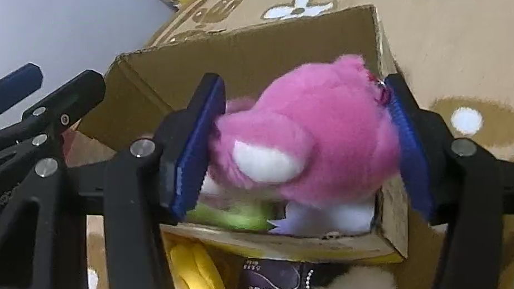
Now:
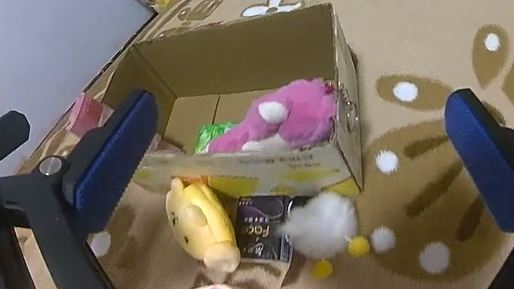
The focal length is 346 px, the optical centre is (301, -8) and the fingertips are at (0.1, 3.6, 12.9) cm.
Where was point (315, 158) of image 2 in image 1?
[350, 245]
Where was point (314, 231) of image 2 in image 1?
out of view
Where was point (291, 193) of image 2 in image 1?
[311, 260]
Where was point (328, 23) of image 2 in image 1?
[371, 31]
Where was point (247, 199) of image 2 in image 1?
[254, 263]
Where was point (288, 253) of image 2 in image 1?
out of view
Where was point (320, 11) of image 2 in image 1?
[358, 15]
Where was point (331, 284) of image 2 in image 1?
out of view
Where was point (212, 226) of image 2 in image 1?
out of view
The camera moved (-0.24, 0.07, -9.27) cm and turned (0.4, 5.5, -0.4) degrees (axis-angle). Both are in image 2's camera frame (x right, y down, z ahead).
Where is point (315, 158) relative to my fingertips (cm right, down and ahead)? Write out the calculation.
Match in image 1: (350, 245)
Lens distortion: too large to triangulate
Estimated depth: about 21.7 cm
Right of the camera: about 1.0 cm
Down from the camera: about 11.3 cm
From the fingertips = (right, down, depth) - fingertips = (1.0, 11.3, 21.7) - (0.1, 3.6, 12.9) = (0.9, 7.7, 8.8) cm
Would closing now pinch that exact spot? no
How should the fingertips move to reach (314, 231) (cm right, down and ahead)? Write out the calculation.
Match in image 1: out of view, so can't triangulate
Estimated depth: about 21.8 cm
Right of the camera: about 1.0 cm
Down from the camera: about 18.2 cm
From the fingertips = (right, down, depth) - fingertips = (1.0, 18.2, 21.8) - (0.1, 3.6, 12.9) = (0.9, 14.6, 8.9) cm
Would closing now pinch that exact spot? no
